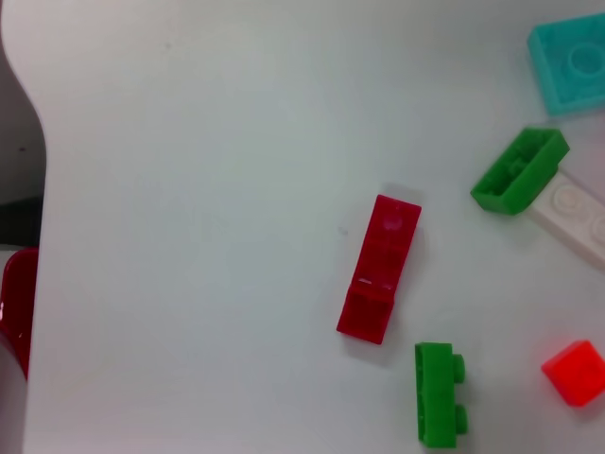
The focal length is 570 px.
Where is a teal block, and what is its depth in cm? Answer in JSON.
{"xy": [572, 52], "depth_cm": 20.5}
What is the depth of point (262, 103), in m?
0.217
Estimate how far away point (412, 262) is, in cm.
20.2
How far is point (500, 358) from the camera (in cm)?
19.4
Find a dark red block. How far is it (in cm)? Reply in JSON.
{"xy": [380, 268], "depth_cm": 19.4}
